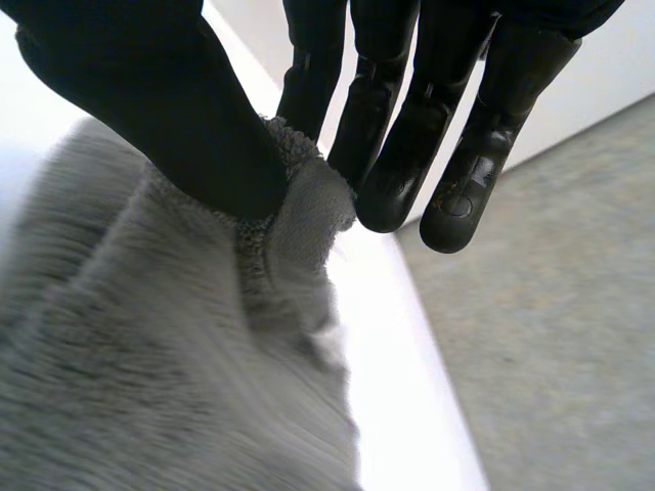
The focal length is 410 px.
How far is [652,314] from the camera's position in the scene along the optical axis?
1.853ft

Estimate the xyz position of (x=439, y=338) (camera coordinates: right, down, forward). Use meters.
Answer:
(0.206, 0.171, 0.718)

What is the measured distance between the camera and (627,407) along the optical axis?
20.66 inches

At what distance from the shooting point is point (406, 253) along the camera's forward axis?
861 mm

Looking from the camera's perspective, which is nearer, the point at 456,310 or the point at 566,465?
the point at 566,465

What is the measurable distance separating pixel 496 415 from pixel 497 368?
0.072 m

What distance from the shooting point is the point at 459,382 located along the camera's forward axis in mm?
660

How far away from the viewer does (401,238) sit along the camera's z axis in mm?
891

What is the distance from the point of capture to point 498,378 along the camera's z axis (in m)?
0.630

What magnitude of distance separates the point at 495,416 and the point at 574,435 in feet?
0.335

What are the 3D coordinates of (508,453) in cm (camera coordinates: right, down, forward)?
(26.3, 30.2, 56.9)

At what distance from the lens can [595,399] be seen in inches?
21.60

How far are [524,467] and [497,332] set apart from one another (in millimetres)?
200

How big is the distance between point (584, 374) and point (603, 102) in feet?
1.675

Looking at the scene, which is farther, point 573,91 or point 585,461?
point 573,91

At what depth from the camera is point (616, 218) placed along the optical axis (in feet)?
2.182

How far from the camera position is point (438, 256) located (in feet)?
2.679

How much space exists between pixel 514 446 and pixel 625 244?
0.361 m

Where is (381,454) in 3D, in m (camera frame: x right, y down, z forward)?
(0.056, 0.209, 0.393)

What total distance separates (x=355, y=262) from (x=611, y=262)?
1.331 ft
